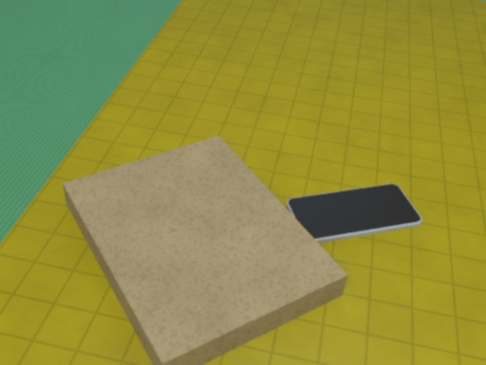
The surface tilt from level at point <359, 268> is 0 deg.
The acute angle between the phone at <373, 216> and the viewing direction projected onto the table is 72 deg.
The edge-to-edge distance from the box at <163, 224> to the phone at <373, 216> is 0.3 inches.
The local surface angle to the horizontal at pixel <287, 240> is 0 deg.
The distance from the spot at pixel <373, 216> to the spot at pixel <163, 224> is 9.5 inches.
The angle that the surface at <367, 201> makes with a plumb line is 90 deg.
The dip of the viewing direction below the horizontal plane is 41 deg.
